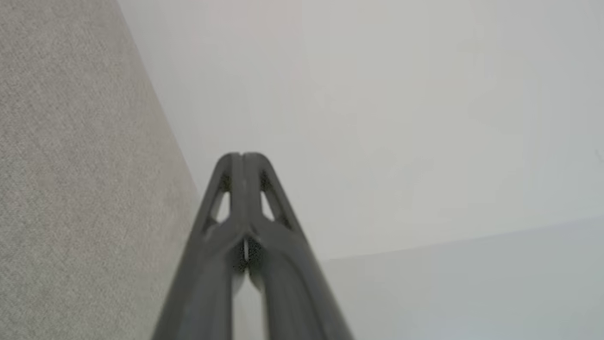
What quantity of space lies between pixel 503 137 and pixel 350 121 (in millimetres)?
226

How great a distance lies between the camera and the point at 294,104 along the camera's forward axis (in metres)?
0.658

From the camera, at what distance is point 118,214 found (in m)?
0.263

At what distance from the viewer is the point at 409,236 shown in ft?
2.739

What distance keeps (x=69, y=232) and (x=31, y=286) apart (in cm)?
3.4

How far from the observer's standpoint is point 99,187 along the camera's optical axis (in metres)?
0.249

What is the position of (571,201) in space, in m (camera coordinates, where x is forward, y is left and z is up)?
(0.751, -0.433, -0.047)

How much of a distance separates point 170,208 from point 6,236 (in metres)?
0.157

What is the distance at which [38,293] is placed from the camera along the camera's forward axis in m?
0.196

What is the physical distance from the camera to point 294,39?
0.584 meters

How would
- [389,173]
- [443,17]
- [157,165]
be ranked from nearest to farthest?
[157,165] → [443,17] → [389,173]

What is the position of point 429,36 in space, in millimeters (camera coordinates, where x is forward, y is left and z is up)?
(581, -174, 182)

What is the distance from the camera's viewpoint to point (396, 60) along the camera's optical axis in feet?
1.988

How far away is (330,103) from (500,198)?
0.328m

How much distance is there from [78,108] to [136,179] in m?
0.071

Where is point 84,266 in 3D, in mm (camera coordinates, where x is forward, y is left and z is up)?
(228, 118, -53)

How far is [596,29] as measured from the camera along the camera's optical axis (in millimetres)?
556

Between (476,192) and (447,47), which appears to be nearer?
(447,47)

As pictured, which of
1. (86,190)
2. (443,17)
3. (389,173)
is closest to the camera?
(86,190)

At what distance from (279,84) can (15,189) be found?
47.8 cm

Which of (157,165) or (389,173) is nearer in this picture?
(157,165)

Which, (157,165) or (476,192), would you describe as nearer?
(157,165)

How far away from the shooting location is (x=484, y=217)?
30.81 inches
